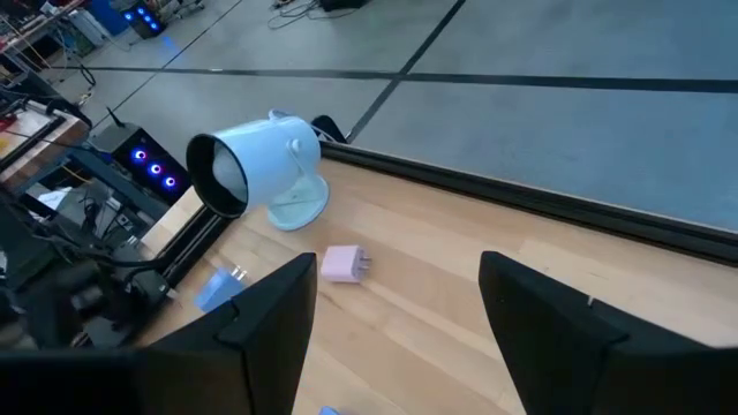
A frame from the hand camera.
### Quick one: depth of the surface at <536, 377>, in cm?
7.8

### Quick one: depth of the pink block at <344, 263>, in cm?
44.1

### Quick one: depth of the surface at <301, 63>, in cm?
298.8

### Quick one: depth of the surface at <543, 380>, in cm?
7.5

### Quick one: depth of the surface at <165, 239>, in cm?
67.3

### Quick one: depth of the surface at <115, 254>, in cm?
64.6

